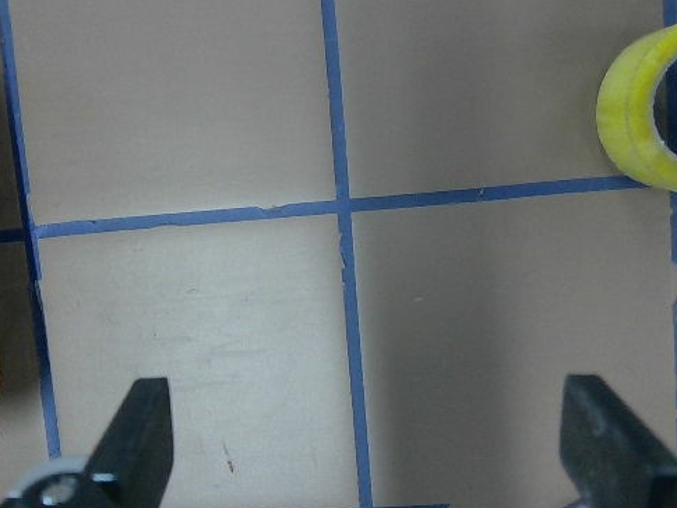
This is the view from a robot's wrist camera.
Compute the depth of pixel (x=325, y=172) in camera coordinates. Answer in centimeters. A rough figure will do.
48 cm
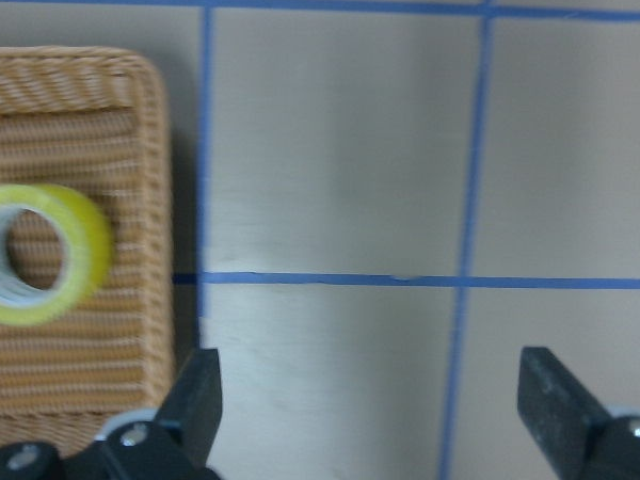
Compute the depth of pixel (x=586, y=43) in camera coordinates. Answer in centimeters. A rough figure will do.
43 cm
